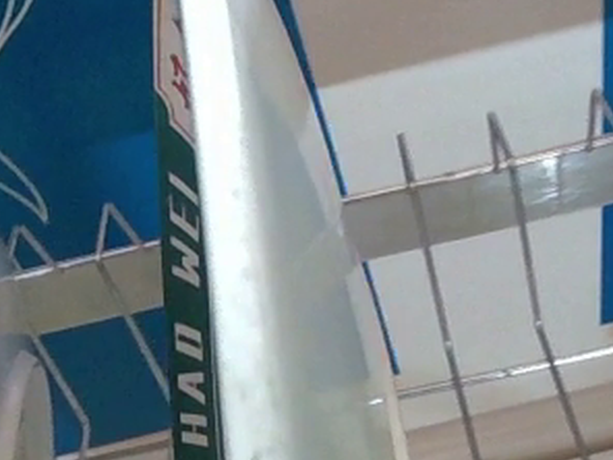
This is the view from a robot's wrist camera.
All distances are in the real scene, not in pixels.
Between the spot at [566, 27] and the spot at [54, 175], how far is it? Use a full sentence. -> Measured point to point, the spot at [54, 175] and the spot at [566, 27] are 9 inches apart.
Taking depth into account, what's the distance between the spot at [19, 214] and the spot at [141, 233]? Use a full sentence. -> The distance from the spot at [19, 214] to the spot at [141, 233] is 2 inches.
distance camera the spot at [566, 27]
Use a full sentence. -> The distance from the camera to the spot at [566, 27] is 13 inches.
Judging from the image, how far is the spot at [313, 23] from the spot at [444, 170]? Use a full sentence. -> The estimated distance from the spot at [444, 170] to the spot at [313, 23] is 4 inches.
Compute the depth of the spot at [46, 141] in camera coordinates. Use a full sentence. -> From the viewpoint of this photo, the spot at [46, 141] is 14 inches away.
